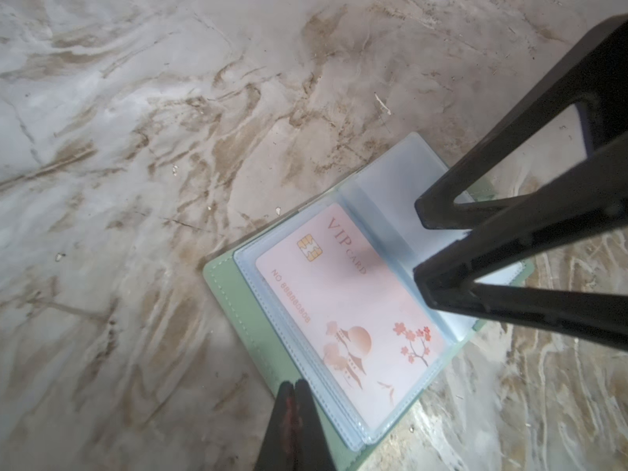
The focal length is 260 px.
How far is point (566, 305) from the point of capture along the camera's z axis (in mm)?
76

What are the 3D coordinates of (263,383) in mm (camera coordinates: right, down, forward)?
(-23, 62, 114)

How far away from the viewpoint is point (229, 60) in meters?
0.174

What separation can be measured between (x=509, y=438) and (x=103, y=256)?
0.213m

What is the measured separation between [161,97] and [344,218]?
0.125 m

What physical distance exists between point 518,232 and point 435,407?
10.1cm

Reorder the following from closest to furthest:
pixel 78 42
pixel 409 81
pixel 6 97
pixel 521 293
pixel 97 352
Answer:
1. pixel 521 293
2. pixel 97 352
3. pixel 6 97
4. pixel 78 42
5. pixel 409 81

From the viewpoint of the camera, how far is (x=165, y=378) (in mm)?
105

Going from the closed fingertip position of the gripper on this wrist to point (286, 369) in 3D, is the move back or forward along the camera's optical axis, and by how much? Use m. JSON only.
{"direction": "forward", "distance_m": 0.023}

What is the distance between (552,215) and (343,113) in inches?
5.61

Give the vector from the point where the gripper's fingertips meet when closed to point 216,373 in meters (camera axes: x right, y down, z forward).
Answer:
(-0.035, 0.001, 0.020)

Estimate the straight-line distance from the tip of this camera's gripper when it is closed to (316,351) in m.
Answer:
0.028

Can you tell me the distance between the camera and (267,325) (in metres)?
0.117

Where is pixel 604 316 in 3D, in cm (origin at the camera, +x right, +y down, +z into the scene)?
(7.2, 1.9, 7.2)

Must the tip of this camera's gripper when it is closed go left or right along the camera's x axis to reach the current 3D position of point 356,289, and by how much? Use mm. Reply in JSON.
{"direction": "right", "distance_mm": 29}

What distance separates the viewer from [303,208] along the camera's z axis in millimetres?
147

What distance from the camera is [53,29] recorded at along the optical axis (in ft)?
0.488

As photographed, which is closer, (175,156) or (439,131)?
(175,156)

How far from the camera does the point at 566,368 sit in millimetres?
158

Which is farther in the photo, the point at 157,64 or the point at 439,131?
the point at 439,131

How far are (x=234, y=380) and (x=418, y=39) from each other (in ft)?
0.877

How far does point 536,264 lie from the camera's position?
179 millimetres

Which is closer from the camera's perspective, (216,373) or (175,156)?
(216,373)

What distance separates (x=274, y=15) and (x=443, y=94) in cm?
13.7

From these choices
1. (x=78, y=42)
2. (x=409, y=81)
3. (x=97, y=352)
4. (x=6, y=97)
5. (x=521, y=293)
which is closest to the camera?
(x=521, y=293)

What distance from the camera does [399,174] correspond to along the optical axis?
157 mm

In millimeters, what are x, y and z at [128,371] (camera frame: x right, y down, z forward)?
(-78, 53, 103)
